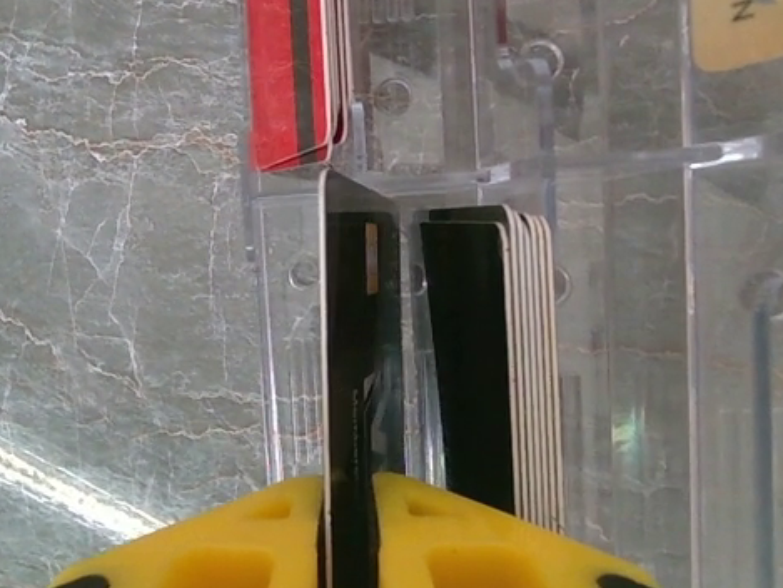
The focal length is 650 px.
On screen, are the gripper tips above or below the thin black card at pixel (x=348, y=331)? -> below
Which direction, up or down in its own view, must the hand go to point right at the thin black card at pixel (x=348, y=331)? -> up
